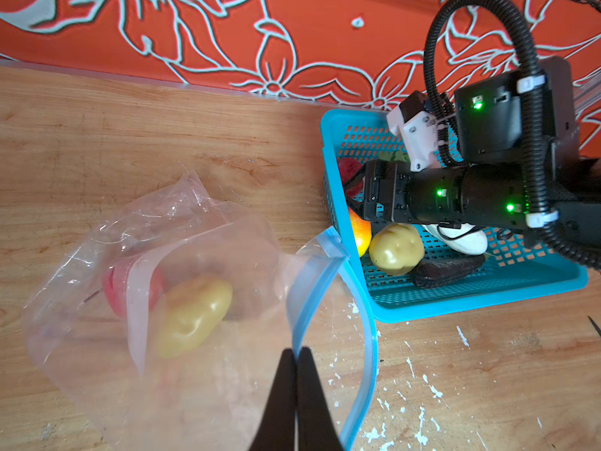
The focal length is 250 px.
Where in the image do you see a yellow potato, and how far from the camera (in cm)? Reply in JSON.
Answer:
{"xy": [197, 316], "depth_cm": 25.5}

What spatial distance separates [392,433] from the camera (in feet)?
1.050

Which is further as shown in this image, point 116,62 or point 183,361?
point 116,62

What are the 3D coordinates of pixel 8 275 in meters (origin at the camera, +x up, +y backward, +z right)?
(-0.052, -0.275, -0.326)

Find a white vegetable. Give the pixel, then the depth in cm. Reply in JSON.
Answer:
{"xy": [462, 239], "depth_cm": 40.4}

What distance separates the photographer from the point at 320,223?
1.320ft

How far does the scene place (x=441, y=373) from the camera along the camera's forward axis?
0.364 meters

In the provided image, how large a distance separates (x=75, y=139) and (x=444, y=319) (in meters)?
0.596

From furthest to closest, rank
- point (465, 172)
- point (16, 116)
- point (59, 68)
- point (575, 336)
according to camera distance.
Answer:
point (575, 336), point (59, 68), point (16, 116), point (465, 172)

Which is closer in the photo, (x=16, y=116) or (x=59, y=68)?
(x=16, y=116)

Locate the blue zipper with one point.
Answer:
[373,352]

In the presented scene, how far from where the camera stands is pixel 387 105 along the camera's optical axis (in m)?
0.560

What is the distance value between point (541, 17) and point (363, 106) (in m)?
0.314

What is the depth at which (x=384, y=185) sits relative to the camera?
0.289 meters

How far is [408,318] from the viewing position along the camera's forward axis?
10.46 inches

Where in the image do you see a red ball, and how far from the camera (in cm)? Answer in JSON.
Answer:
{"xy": [118, 288], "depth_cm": 25.2}

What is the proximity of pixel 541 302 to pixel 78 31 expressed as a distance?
860 mm

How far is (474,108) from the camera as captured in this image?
0.675 ft

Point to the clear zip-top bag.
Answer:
(169,241)

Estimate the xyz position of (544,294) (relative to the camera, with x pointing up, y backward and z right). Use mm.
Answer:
(-80, -329, 307)

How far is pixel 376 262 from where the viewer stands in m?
0.356

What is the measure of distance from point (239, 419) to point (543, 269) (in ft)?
1.529
